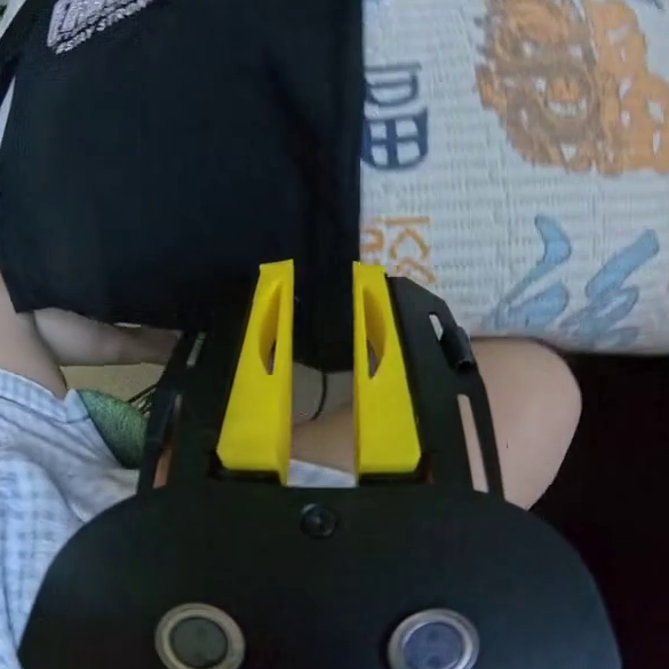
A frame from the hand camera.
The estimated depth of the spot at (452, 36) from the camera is 0.161 meters.
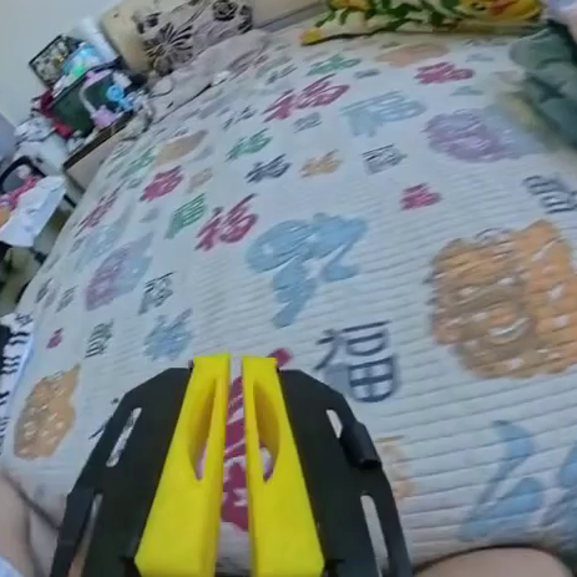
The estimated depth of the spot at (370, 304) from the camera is 0.366 meters.
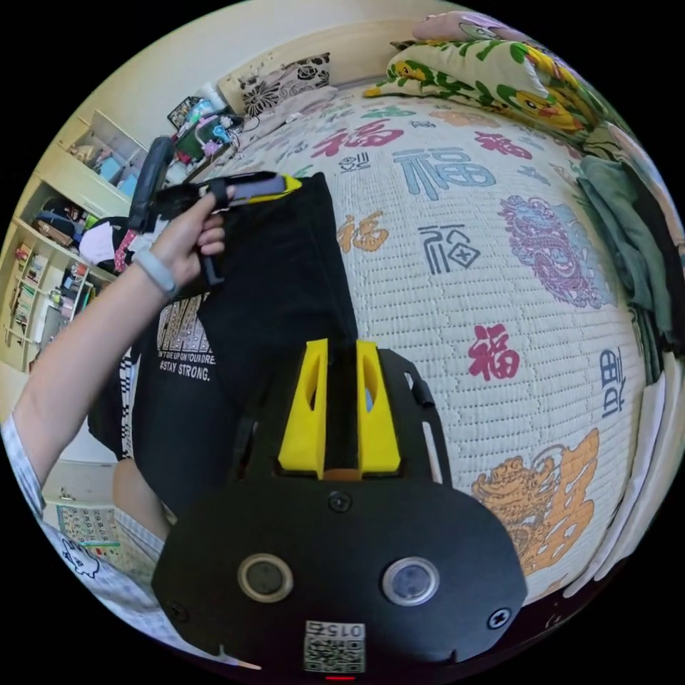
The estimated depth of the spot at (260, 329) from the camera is 0.227 meters.
